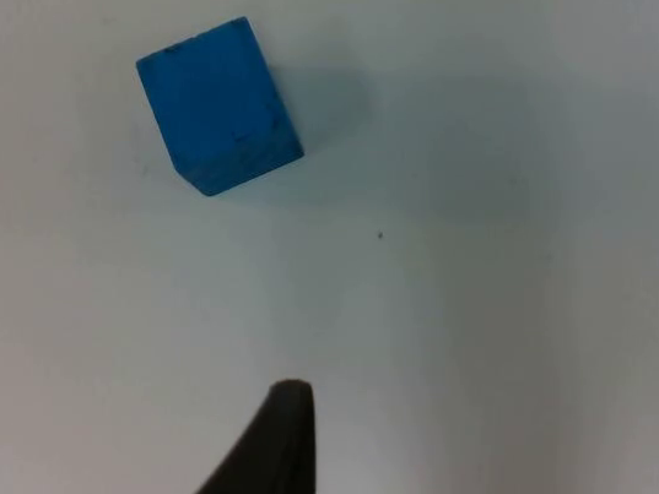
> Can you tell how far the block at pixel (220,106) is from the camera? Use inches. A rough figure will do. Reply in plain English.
The camera is separated from the block at pixel (220,106) by 12 in.
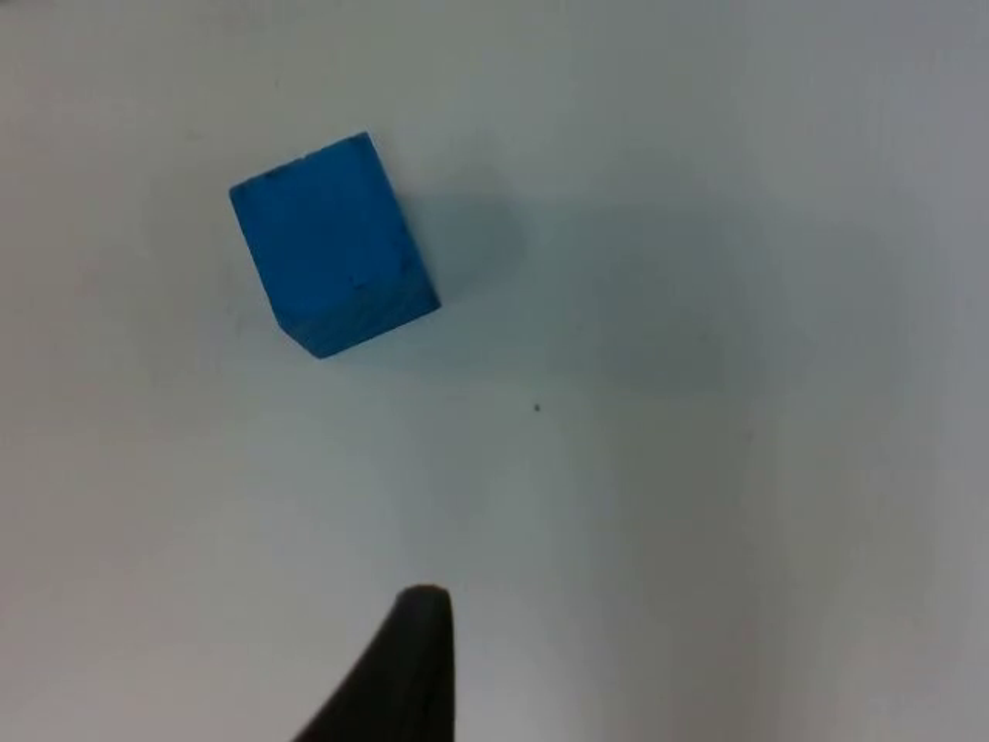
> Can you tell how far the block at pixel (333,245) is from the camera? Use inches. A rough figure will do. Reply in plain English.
The camera is separated from the block at pixel (333,245) by 12 in.
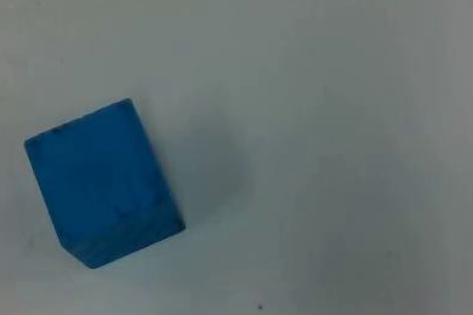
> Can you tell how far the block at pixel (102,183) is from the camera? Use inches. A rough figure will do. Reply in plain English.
The camera is separated from the block at pixel (102,183) by 12 in.
